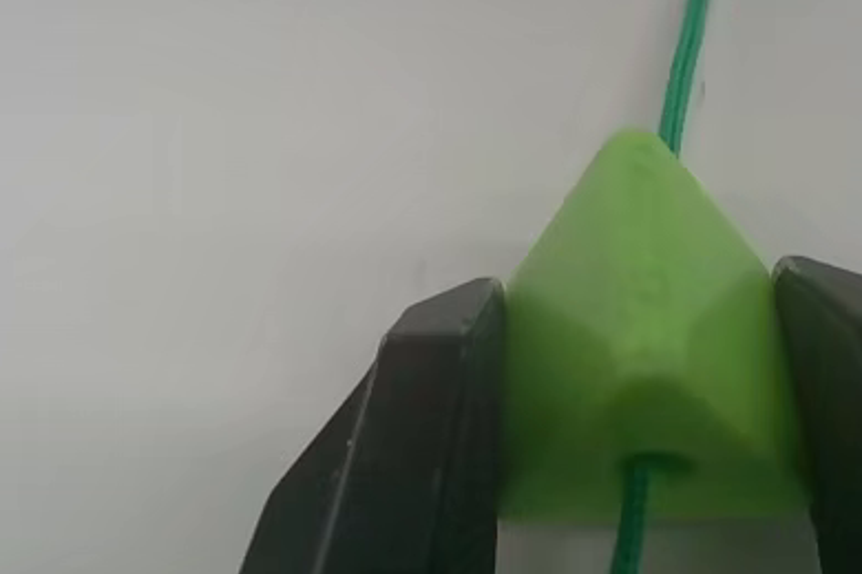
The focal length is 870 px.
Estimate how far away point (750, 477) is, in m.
0.082
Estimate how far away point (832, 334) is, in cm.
7.6
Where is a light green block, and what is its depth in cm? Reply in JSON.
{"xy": [639, 354], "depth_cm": 7.6}
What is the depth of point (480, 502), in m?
0.073
